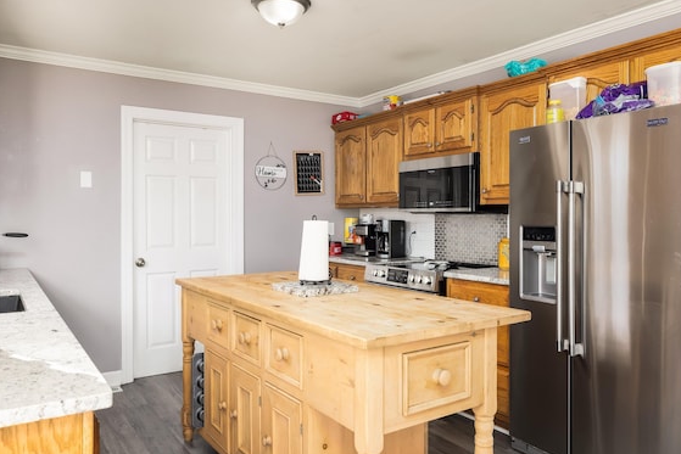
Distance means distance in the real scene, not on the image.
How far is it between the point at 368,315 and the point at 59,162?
3.02 meters

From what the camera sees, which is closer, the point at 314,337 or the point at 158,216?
the point at 314,337

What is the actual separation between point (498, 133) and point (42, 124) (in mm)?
3182

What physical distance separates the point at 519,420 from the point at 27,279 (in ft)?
9.61

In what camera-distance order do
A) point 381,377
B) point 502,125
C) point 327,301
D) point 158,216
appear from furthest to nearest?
1. point 158,216
2. point 502,125
3. point 327,301
4. point 381,377

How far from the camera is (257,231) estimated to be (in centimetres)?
473

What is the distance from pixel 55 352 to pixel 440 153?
3.07m

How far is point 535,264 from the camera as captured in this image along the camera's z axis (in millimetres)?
2848

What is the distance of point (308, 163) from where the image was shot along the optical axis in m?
5.04

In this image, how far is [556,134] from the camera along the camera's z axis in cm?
266

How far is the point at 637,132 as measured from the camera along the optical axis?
230 centimetres

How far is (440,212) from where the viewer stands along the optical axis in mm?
4034

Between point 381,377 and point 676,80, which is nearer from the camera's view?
point 381,377

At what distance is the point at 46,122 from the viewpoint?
3811 millimetres

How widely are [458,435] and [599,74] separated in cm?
221

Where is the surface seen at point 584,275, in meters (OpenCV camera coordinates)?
(1.18, 0.24, 2.51)

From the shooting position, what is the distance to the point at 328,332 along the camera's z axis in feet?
5.37

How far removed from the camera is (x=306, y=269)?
2.39m

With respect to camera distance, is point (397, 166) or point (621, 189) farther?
point (397, 166)

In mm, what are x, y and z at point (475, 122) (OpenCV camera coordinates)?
(938, -727, 3617)

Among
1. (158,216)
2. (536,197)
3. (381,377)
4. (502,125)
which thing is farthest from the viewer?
(158,216)

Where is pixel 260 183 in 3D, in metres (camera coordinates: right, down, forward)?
(-0.72, -0.39, 4.74)

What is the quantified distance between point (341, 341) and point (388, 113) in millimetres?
3166
